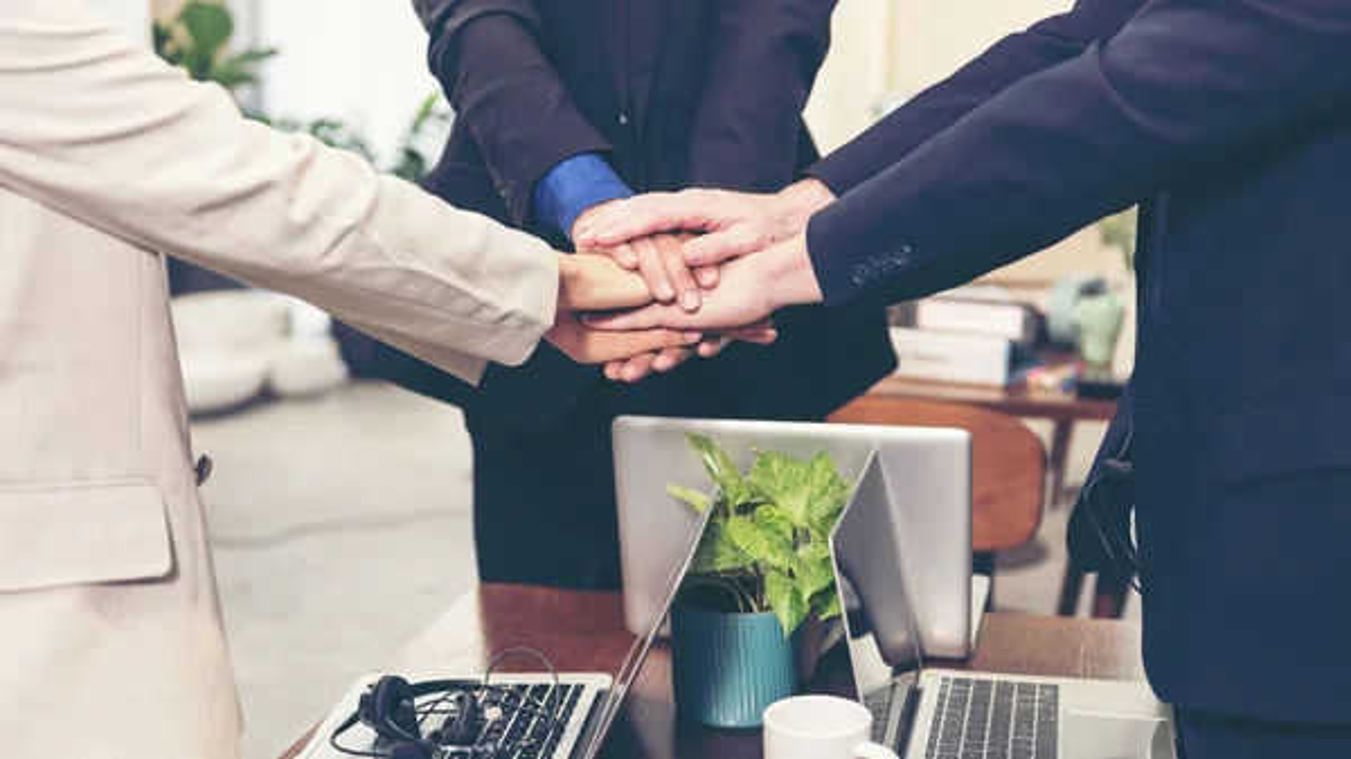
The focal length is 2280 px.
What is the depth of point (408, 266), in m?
1.79
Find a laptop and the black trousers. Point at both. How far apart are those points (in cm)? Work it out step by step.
Laptop: pixel (847, 444), depth ≈ 193.7 cm
Black trousers: pixel (568, 483), depth ≈ 235.9 cm
Gap in the image plane ≈ 26.2 cm
Depth gap = 235.9 - 193.7 = 42.2 cm
Distance = sqrt(gap in the image plane^2 + depth gap^2) = sqrt(26.2^2 + 42.2^2) = 49.7 cm
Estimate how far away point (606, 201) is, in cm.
219.9
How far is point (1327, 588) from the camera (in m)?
1.64
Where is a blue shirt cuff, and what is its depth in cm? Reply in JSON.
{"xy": [575, 190], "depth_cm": 222.0}
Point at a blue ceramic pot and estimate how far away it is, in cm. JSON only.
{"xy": [730, 665], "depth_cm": 185.6}
